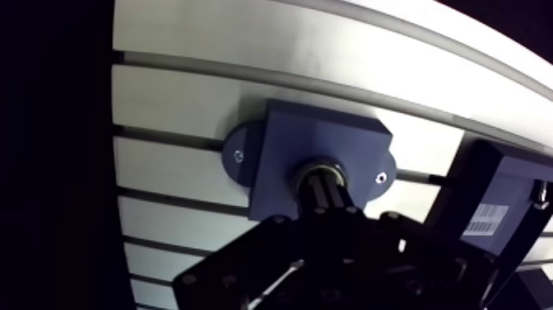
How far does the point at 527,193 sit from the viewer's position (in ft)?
0.739

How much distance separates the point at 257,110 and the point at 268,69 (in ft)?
0.088

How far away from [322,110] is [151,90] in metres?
0.106

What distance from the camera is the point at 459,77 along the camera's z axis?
182 mm

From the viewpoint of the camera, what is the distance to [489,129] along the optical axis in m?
0.207

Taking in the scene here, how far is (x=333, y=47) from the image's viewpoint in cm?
17.5

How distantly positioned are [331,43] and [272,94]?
0.047 meters

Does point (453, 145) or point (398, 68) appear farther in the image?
point (453, 145)

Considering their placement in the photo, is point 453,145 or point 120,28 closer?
point 120,28

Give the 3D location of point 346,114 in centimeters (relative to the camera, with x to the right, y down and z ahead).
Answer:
(5.1, -2.7, 19.1)

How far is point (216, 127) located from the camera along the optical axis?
0.198 metres

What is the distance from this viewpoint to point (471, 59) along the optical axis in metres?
0.181

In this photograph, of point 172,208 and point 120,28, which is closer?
point 120,28

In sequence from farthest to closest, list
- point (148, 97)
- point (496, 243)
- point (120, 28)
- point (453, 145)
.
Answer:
point (496, 243) → point (453, 145) → point (148, 97) → point (120, 28)

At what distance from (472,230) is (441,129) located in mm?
117

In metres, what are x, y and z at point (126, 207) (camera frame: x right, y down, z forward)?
(-0.107, 0.038, 0.227)

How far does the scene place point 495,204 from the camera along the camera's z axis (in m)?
0.229

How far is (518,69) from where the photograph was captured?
177 mm

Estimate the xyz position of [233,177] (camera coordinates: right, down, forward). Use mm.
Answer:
(-20, 12, 203)

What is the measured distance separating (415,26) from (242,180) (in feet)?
0.498

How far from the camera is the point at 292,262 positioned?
13.5 cm

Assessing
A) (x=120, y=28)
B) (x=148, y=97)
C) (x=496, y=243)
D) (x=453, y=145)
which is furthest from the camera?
(x=496, y=243)

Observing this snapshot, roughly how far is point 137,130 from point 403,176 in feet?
0.649
